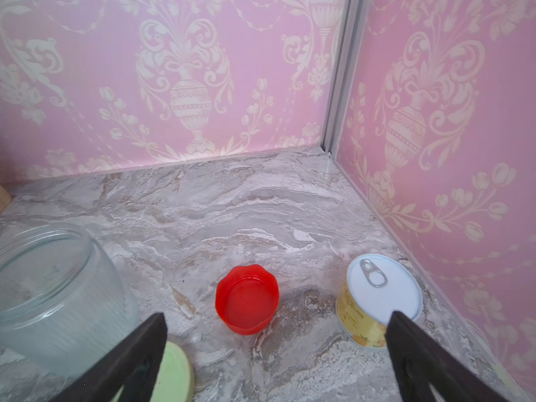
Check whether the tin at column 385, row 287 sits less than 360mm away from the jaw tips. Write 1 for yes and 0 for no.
1
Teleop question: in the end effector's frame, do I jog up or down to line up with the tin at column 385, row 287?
down
